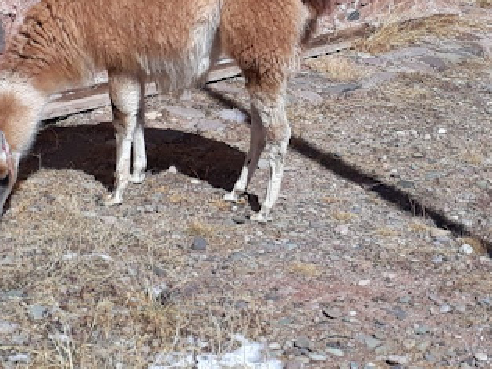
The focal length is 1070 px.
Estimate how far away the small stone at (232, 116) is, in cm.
733.8
